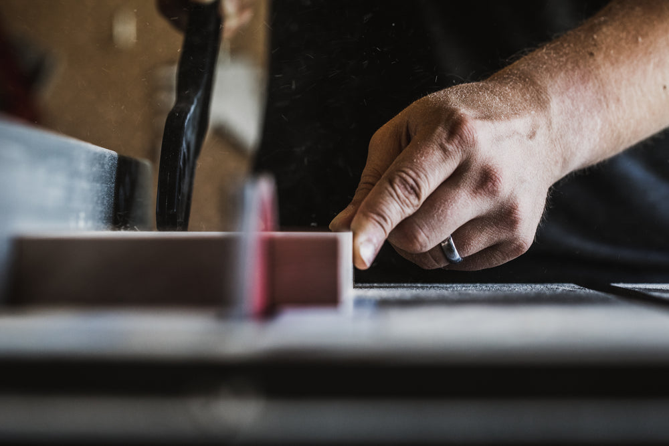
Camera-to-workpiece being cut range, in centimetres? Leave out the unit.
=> 30.4
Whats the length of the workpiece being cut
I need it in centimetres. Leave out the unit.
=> 16.5
